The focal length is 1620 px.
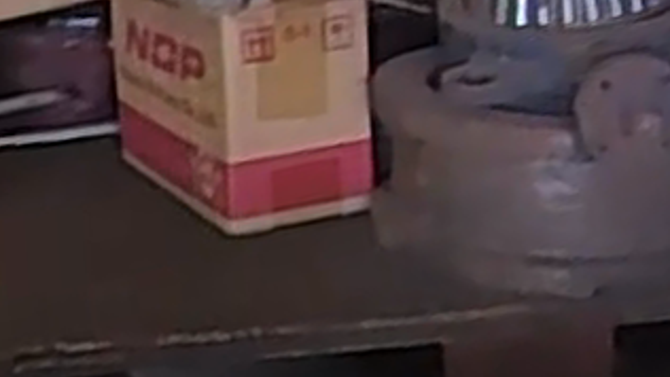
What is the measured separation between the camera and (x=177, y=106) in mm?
1070

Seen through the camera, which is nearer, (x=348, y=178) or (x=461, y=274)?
(x=461, y=274)

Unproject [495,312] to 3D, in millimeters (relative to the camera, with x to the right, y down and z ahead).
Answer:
(90, 70, 925)

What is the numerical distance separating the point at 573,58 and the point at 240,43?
21.1 centimetres

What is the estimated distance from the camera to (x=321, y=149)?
3.433 ft

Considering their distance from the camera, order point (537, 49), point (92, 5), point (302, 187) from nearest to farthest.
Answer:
point (537, 49) < point (302, 187) < point (92, 5)

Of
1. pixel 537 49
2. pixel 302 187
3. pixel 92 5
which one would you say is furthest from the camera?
pixel 92 5

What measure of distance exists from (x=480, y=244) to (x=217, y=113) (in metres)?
0.193

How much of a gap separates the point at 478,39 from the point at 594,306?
0.169 meters

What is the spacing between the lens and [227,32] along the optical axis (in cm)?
98.5

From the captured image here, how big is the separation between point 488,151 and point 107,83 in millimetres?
404

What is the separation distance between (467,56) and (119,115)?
33.0 centimetres

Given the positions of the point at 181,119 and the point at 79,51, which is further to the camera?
the point at 79,51

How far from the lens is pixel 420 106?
97.2 centimetres

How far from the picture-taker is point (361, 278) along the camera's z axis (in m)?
0.991

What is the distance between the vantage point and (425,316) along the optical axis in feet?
3.111

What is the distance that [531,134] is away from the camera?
89.6 cm

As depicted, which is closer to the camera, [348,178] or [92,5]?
[348,178]

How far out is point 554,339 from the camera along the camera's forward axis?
948 millimetres

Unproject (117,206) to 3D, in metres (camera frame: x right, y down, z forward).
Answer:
(-0.156, 0.013, 1.154)

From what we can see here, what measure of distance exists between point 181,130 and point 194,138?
0.076ft

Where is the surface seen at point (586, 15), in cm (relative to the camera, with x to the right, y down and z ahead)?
(14.2, -9.8, 91.9)

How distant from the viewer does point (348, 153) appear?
1.040 metres
